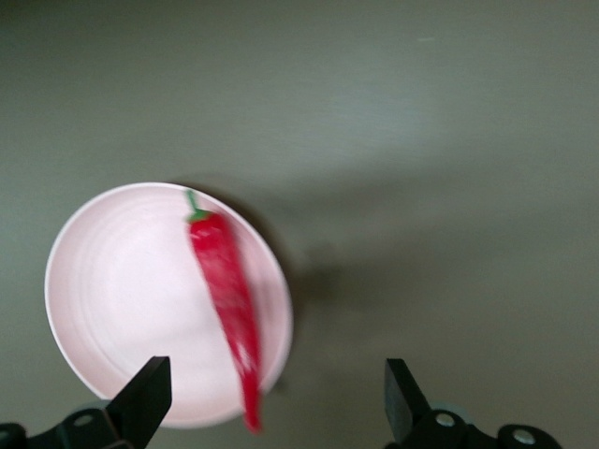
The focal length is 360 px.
The red chili pepper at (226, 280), left or right of the fingertips, and how much (meters)? left by 0.045
fingertips—the pale pink plate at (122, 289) distance (meters)? 0.189
Approach-axis distance from fingertips to the red chili pepper, please. Give it in meters. 0.099
